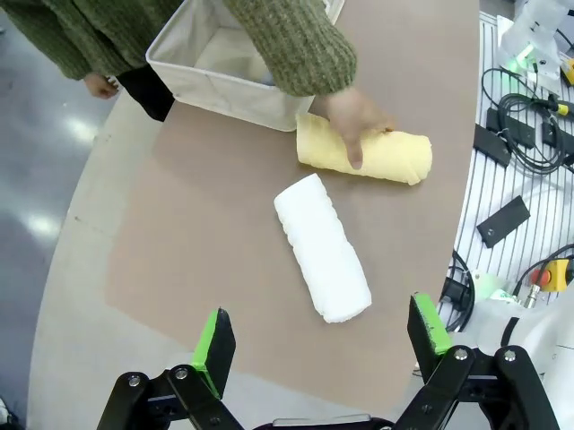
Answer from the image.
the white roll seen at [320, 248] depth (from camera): 464 mm
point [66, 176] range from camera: 1657 mm
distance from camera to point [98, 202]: 1579 mm
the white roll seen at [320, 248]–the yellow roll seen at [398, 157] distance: 186 mm
